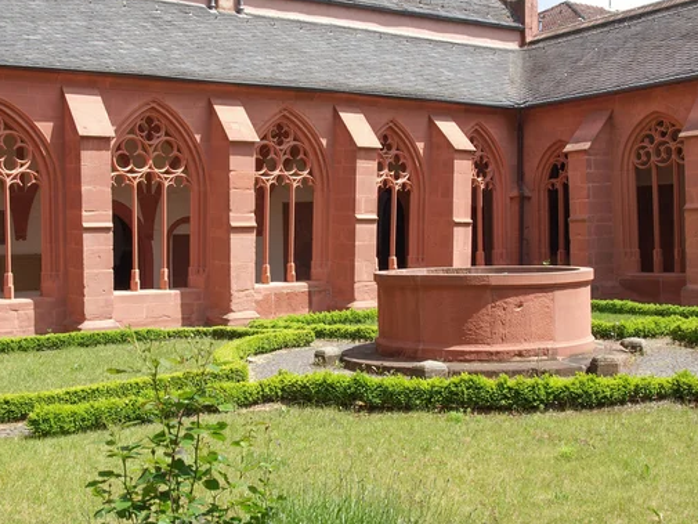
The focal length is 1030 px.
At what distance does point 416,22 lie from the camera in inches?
978

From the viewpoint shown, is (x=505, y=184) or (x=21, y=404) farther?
(x=505, y=184)

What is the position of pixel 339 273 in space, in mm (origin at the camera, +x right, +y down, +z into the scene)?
(-191, 218, 20238)

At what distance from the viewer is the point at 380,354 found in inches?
494

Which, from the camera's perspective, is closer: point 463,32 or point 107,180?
point 107,180

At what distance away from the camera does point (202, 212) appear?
1879 centimetres

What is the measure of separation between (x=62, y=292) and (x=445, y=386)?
30.7 feet

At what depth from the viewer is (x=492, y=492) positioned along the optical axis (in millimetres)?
6776

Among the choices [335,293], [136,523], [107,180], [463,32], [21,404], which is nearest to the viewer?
[136,523]

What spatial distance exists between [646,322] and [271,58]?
30.5 ft

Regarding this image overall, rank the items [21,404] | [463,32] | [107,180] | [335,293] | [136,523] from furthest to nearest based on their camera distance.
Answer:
1. [463,32]
2. [335,293]
3. [107,180]
4. [21,404]
5. [136,523]

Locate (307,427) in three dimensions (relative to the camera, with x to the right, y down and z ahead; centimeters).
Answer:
(-37, 146, 906)

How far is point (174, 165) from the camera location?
19131mm

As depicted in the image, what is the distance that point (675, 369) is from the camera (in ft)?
38.6

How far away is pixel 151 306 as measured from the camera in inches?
712

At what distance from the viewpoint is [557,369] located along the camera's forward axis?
11076 millimetres

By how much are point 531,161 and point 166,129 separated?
8.72 metres

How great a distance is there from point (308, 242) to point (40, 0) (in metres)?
10.4

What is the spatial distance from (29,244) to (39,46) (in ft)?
20.3

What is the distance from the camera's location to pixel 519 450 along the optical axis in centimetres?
807

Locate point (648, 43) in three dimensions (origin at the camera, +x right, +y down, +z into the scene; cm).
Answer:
(636, -463, 2175)

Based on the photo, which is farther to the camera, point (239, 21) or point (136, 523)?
point (239, 21)

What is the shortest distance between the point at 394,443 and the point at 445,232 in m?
13.3
